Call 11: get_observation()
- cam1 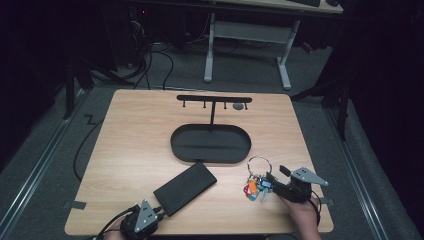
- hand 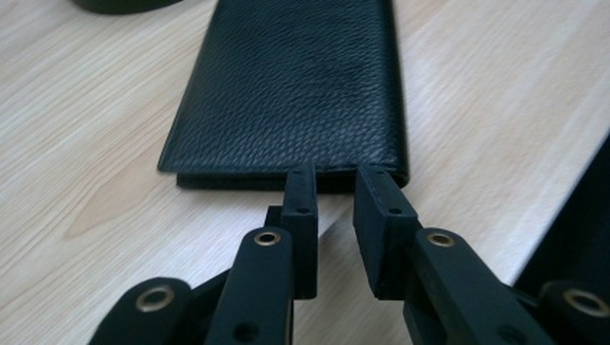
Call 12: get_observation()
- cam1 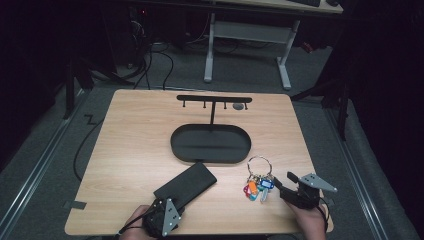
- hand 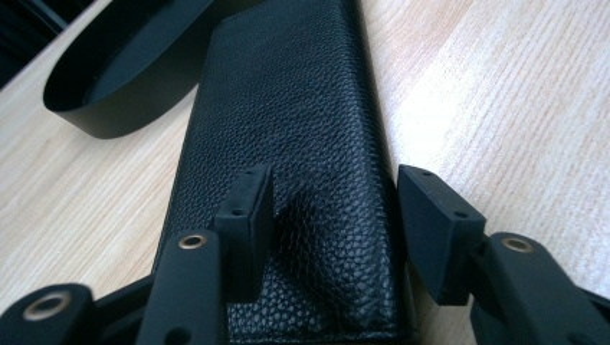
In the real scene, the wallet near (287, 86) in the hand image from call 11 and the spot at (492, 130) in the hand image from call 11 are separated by 9 cm, point to point.
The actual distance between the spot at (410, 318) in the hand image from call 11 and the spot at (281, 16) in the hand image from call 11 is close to 15 cm.
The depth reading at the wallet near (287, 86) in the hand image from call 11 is 13 cm.
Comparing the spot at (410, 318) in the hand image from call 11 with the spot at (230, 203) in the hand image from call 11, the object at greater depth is the spot at (230, 203) in the hand image from call 11.
